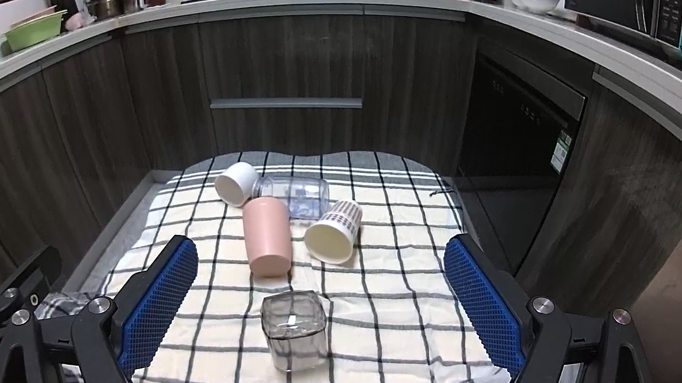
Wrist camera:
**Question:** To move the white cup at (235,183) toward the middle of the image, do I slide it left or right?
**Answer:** right

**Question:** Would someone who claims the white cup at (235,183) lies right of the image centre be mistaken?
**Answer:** yes

